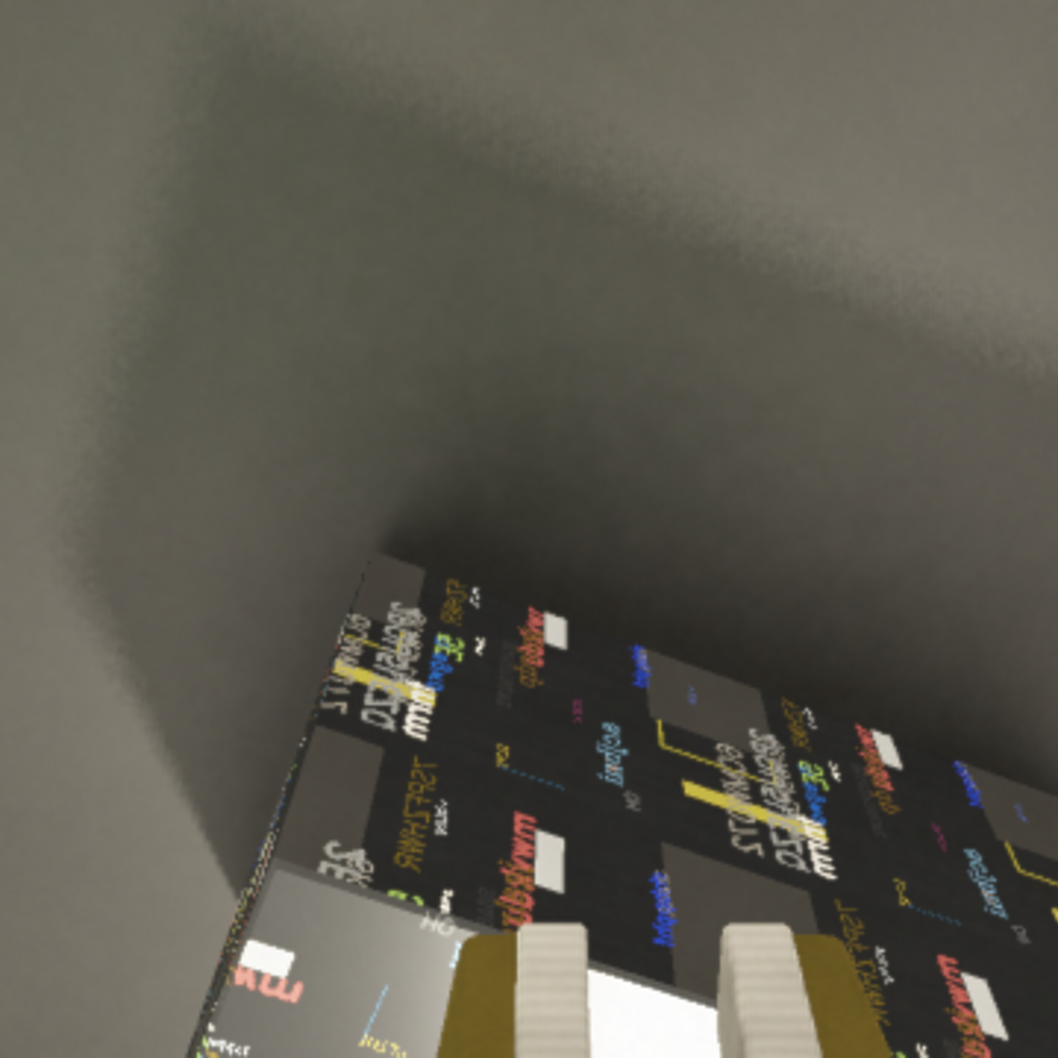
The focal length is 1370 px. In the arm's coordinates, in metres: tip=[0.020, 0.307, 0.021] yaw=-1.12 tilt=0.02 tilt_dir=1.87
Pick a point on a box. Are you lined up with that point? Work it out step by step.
Box: pixel (659, 847)
Going straight down, the gripper lands at: (614, 476)
Gap right in the picture ≈ 0.006 m
Gap up in the picture ≈ -0.032 m
Picture right, in the arm's axes = (cos(yaw), sin(yaw)) = (cos(-1.12), sin(-1.12)) = (0.436, -0.900)
Picture up, in the arm's axes = (-sin(yaw), cos(yaw)) = (0.900, 0.436)
Move = gap right × picture right + gap up × picture up = 0.006 × (0.436, -0.900) + (-0.032) × (0.900, 0.436) = (-0.026, -0.019) m
Goal = tip + move = (0.020, 0.307) + (-0.026, -0.019) = (-0.006, 0.288) m
Length of the move = √((-0.026)² + (-0.019)²) = 0.032 m
Lined up (within 0.02 m)? 0.032 ≥ 0.02, so no
